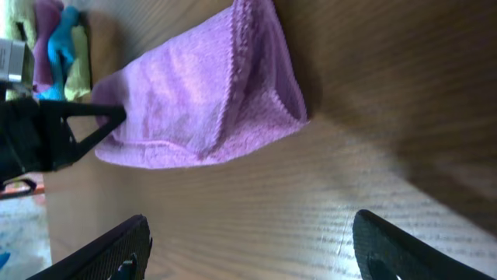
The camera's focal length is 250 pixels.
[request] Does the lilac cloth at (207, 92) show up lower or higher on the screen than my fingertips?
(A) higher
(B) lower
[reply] A
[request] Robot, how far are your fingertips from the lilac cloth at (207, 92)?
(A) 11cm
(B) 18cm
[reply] A
